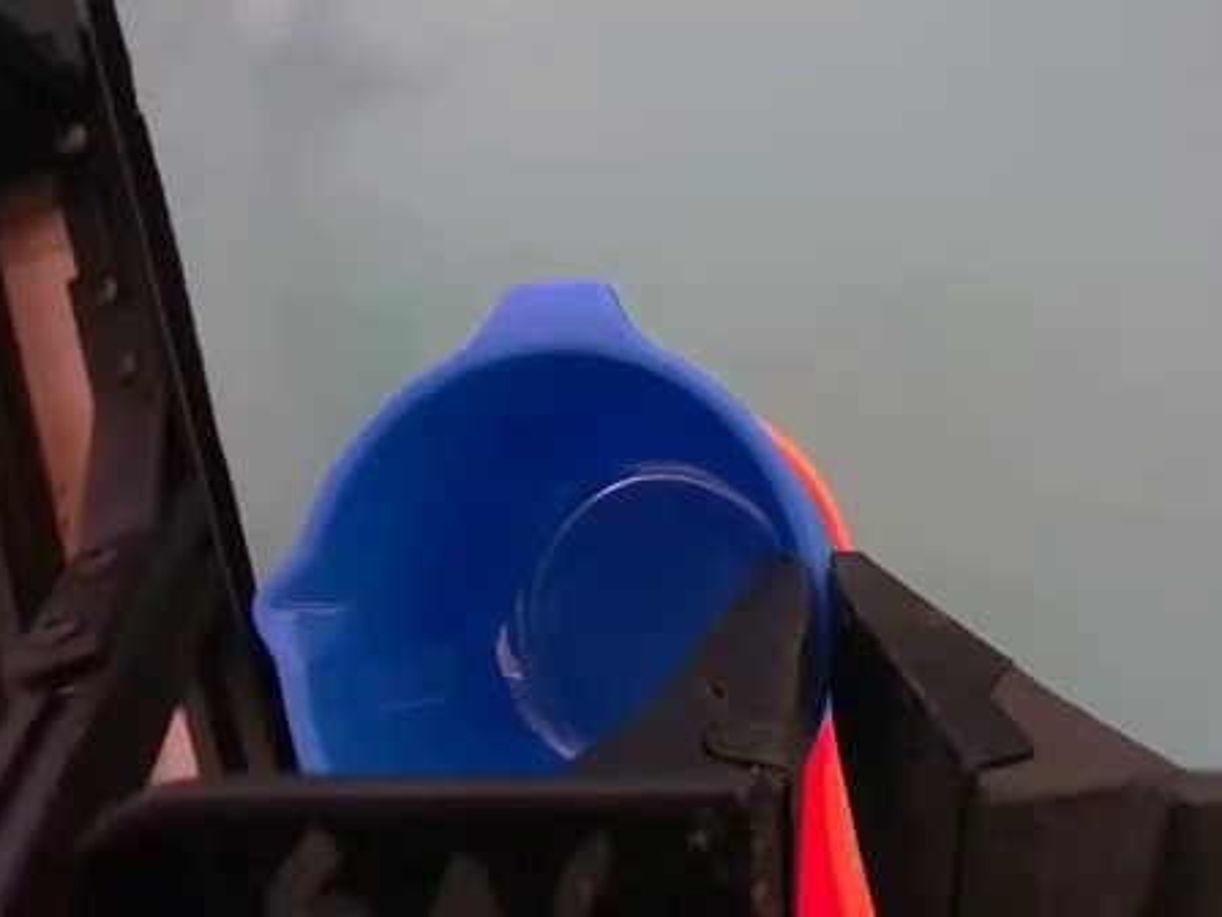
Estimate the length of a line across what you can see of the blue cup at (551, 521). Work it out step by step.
True span ≈ 7.0 cm
Opposite edges: (273, 658), (758, 420)
Span in pixels = √((758 - 273)² + (658 - 420)²) = 540 px
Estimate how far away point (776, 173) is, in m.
0.246
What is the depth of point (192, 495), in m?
0.228
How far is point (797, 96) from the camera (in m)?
0.247
